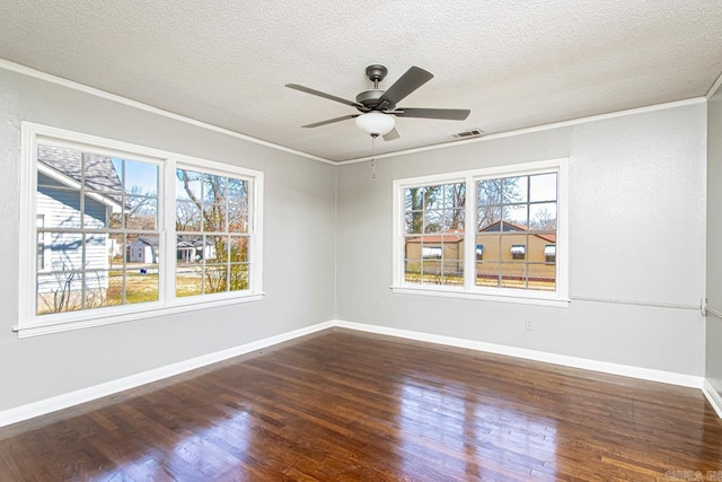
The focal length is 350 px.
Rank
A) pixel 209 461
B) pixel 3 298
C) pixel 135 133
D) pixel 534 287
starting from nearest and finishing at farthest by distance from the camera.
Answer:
pixel 209 461 → pixel 3 298 → pixel 135 133 → pixel 534 287

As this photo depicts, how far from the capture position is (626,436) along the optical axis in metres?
2.49

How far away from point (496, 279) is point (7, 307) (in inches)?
187

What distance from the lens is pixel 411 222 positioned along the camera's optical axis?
5270mm

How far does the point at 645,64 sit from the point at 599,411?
272 cm

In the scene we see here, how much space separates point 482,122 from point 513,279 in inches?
75.5

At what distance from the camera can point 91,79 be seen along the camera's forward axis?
9.62 feet

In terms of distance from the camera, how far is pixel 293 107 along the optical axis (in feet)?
11.6

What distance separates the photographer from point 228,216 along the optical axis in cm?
435

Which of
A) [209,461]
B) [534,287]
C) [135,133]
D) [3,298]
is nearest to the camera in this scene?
[209,461]

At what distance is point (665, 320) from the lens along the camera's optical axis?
346 centimetres

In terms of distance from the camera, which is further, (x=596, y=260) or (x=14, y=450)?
(x=596, y=260)

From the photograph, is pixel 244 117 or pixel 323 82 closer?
pixel 323 82

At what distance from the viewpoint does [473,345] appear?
4.53m

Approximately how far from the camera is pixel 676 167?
341 centimetres

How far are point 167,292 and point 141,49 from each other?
2.27 m

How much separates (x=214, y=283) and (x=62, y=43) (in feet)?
8.51

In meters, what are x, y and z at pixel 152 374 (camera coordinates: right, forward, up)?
(-2.06, 3.51, -1.32)

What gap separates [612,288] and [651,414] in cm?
130

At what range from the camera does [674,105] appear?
339 centimetres

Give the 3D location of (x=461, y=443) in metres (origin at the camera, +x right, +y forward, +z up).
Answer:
(0.68, 2.40, -1.37)

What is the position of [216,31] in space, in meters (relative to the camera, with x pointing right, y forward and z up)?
(-0.94, 2.29, 1.36)

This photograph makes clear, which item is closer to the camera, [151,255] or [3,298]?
[3,298]
